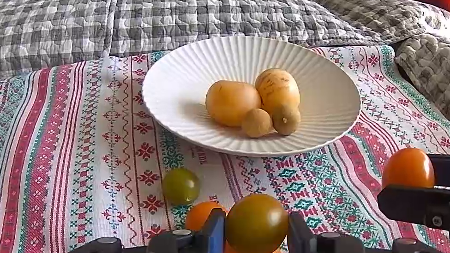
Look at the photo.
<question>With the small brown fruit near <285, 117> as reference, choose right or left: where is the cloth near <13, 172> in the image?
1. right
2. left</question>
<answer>2.</answer>
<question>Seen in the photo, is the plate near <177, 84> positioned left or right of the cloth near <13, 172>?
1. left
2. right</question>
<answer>2.</answer>
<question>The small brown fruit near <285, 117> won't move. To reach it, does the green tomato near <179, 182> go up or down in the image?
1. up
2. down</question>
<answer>1.</answer>
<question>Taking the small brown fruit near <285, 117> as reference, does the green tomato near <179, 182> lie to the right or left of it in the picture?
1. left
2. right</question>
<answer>1.</answer>
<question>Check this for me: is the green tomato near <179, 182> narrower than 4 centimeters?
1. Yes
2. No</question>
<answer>1.</answer>
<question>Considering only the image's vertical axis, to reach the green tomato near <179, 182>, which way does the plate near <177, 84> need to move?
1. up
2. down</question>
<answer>2.</answer>
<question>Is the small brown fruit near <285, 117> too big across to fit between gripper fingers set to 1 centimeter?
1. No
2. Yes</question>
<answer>2.</answer>
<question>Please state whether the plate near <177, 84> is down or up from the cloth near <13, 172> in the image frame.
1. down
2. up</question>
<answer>2.</answer>
